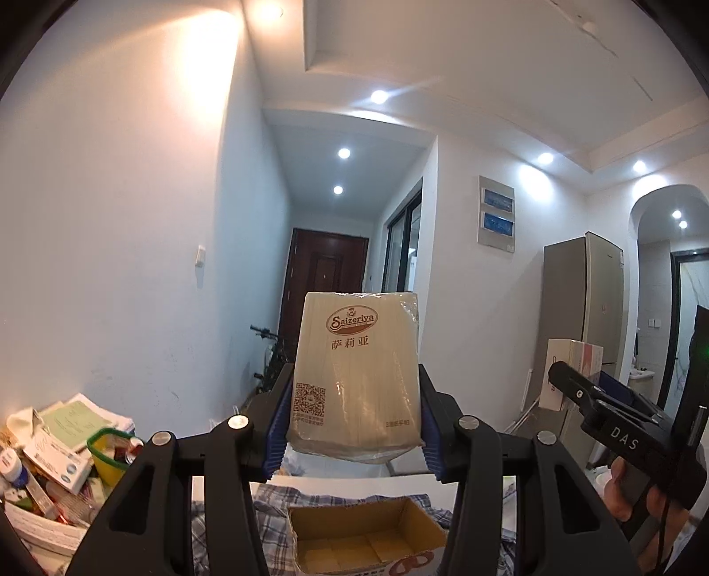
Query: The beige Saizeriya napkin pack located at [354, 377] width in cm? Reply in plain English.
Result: 4.5 cm wide.
